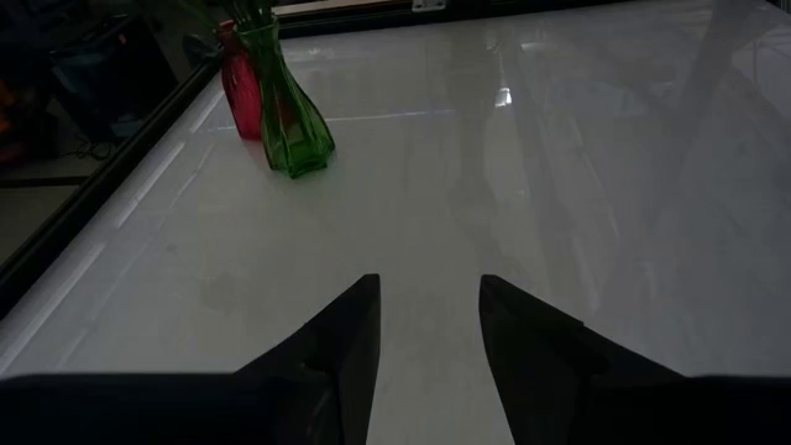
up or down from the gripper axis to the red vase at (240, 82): Up.
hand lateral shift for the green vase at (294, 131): 10.0 centimeters left.
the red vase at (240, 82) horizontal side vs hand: Left.
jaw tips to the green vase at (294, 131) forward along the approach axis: 25.4 centimeters.
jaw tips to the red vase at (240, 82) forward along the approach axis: 30.2 centimeters.
